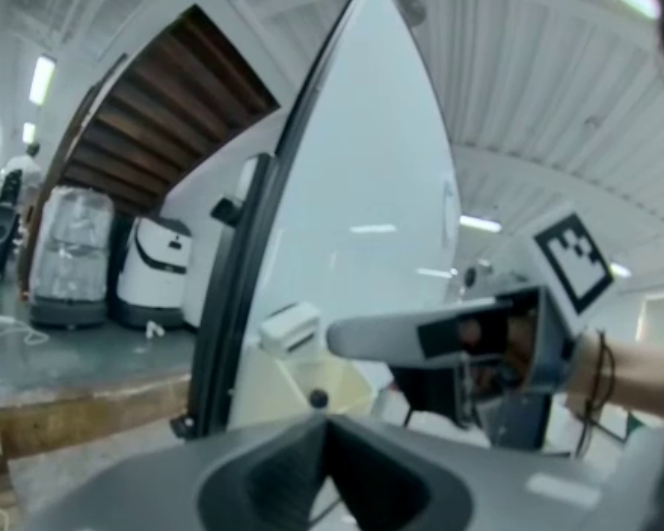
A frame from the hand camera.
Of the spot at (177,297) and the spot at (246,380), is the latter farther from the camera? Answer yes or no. no
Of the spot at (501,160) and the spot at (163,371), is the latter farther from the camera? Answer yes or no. no
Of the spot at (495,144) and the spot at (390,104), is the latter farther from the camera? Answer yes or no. no
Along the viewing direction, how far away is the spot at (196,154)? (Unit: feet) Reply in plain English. About 7.4 ft.
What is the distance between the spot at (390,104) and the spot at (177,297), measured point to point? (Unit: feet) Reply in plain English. The distance is about 7.6 ft.
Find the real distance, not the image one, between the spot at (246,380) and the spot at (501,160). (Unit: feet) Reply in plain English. Looks like 9.4 ft.
